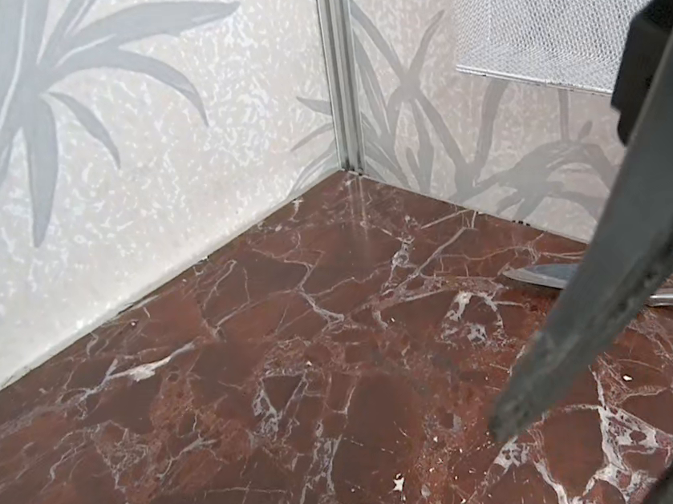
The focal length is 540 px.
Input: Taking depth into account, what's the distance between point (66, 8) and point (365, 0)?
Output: From point (66, 8) to point (365, 0) it is 386 millimeters.
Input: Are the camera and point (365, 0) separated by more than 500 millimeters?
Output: Yes.
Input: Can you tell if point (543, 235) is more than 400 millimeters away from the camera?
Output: Yes.
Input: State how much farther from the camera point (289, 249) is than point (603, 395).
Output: The difference in camera distance, point (289, 249) minus point (603, 395), is 274 millimeters.
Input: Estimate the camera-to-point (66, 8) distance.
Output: The distance between the lens and point (66, 8) is 610 millimeters.
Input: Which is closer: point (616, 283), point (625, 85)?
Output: Comparing point (616, 283) and point (625, 85), the smaller distance from the camera belongs to point (616, 283).
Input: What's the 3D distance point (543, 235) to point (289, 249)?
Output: Point (543, 235) and point (289, 249) are 338 millimeters apart.
